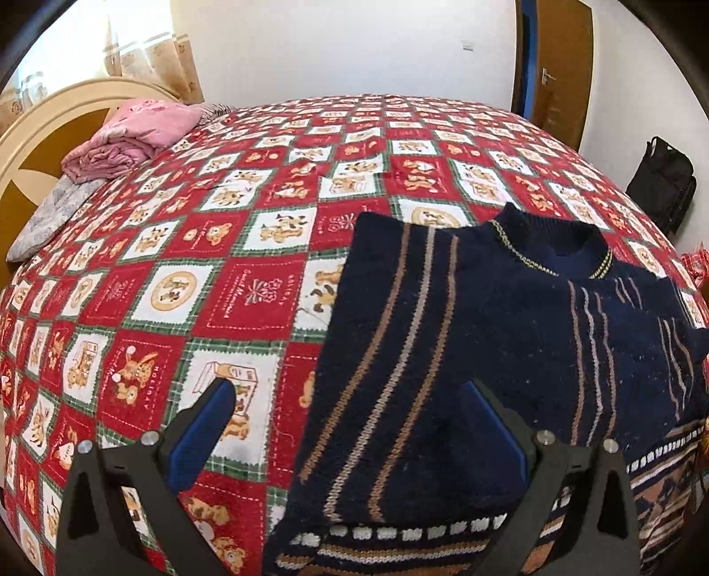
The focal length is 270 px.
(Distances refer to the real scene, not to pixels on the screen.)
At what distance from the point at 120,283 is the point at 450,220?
1.258ft

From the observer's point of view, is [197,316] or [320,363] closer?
[320,363]

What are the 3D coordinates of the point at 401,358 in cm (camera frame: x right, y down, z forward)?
(3.0, 3.0, 14.3)

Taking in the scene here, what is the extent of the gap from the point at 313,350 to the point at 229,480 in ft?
0.34

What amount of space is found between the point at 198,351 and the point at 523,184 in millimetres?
477

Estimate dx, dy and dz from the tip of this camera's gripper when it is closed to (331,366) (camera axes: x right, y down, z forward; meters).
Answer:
(-0.008, 0.000, 0.013)

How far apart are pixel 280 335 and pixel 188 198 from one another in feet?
1.09

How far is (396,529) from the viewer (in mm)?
103

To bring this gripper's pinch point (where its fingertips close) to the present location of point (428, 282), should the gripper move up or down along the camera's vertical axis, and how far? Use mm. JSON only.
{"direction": "up", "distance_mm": 47}

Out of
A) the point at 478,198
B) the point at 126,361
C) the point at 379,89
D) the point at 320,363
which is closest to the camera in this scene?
the point at 320,363

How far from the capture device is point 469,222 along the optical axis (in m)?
0.26

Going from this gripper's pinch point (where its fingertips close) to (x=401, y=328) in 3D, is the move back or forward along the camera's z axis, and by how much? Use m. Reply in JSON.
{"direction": "forward", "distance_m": 0.022}

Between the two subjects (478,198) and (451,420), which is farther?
(478,198)

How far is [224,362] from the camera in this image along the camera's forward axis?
0.577ft

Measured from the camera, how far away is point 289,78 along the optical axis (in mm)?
1438

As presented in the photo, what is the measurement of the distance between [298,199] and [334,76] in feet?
6.22

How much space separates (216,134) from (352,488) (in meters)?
0.97

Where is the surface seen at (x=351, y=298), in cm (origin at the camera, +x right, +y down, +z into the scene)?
(0.3, -0.3, 16.9)

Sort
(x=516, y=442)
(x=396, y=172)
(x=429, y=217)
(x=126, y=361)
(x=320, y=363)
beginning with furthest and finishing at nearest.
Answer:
(x=396, y=172) → (x=429, y=217) → (x=126, y=361) → (x=320, y=363) → (x=516, y=442)

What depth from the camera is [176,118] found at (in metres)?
0.77

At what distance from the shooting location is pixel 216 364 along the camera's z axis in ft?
0.58

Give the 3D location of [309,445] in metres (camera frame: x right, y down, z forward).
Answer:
(-0.018, 0.068, 0.117)

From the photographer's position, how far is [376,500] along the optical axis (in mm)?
98

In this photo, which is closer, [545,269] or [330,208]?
[545,269]

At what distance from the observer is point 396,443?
0.382 feet

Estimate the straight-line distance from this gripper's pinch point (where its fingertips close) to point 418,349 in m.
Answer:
0.04

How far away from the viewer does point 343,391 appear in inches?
5.25
